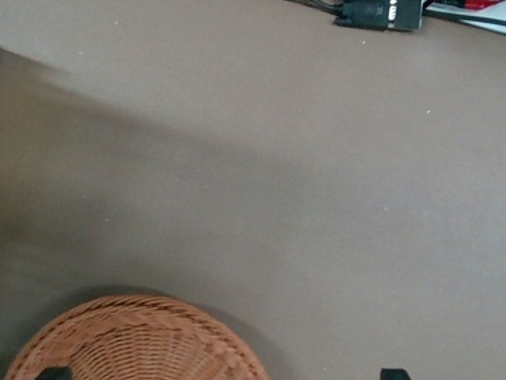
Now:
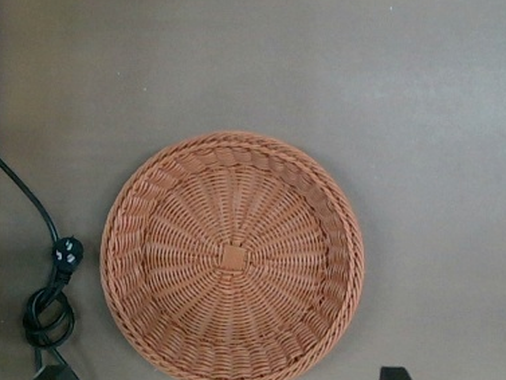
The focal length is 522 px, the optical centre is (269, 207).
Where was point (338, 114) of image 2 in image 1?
[302, 303]
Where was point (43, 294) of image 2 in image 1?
out of view
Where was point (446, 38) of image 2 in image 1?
[437, 254]
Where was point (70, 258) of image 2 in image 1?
out of view
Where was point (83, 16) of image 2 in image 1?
[67, 129]
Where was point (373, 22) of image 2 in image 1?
[364, 217]
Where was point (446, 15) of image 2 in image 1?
[442, 231]
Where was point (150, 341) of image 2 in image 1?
out of view
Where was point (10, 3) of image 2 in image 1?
out of view
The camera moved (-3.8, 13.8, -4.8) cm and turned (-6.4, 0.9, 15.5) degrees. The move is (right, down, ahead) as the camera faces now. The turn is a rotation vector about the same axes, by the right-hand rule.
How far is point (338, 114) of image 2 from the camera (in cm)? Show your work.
Same point in image 1: (302, 303)
Lens distortion: small
With the camera's turn undone = (302, 303) rotated by (6.4, -0.9, -15.5) degrees = (310, 233)
Parallax in y = 233 - 114 = 119 px
Pixels from centre = 233 - 207 = 26 px
Depth = (focal length * move down - pixels from centre * move ahead) / parallax = (522 * 13.8 - 26 * (-4.8)) / 119 = (7203.6 - (-124.8)) / 119 = 7328.4 / 119 = 61.6 cm
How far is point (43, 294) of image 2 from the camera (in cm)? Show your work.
Same point in image 1: out of view, so can't triangulate
Estimated depth ≈ 62.4 cm
